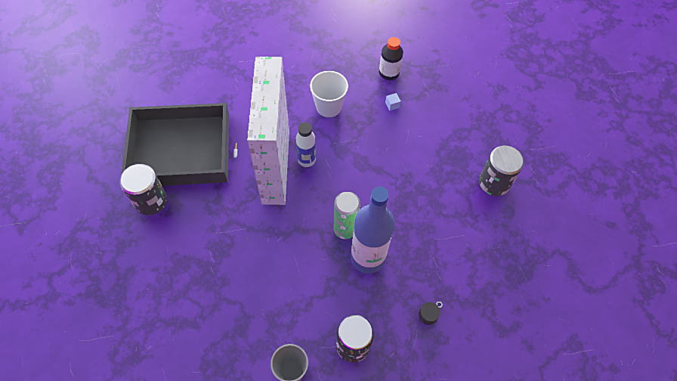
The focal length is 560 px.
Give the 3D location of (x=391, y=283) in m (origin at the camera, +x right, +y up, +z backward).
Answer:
(0.113, -0.200, -1.202)

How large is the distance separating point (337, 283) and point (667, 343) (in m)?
0.69

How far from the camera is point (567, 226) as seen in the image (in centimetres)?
127.5

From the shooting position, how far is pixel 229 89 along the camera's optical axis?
143.4cm

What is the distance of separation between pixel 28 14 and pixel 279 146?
93.0cm

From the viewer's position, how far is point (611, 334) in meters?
1.16

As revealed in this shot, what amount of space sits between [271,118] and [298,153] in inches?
9.42

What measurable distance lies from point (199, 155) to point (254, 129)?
0.33m

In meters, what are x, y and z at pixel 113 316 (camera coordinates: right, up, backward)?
(-0.464, -0.260, -1.157)

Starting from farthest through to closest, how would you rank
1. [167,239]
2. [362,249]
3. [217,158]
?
[217,158]
[167,239]
[362,249]

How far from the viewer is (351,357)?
1.07 metres

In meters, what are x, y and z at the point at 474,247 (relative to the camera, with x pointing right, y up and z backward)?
(0.302, -0.127, -1.245)

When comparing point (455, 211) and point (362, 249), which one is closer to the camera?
point (362, 249)

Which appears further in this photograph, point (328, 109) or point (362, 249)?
point (328, 109)

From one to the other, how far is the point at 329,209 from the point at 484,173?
36.3 cm

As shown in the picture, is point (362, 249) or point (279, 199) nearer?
point (362, 249)

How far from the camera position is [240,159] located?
4.392 ft

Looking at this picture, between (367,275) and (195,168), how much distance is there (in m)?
0.48

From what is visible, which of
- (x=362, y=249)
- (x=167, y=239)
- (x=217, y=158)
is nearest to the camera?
(x=362, y=249)

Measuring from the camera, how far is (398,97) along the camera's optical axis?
140.0 cm

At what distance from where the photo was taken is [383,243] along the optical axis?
106.9cm

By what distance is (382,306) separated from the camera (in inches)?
46.40

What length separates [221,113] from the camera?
1.38 meters
